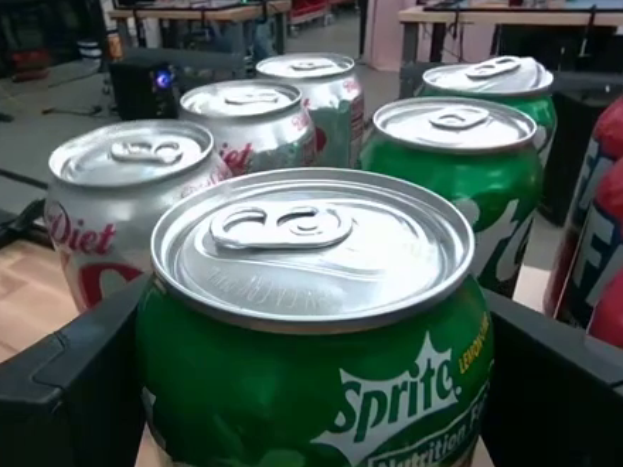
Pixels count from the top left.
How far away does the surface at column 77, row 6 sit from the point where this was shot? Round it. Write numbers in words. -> four hundred sixty-seven centimetres
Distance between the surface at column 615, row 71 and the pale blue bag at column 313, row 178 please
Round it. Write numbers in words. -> not in the image
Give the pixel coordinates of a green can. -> column 316, row 341
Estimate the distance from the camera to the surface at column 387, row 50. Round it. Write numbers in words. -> four hundred seventy centimetres
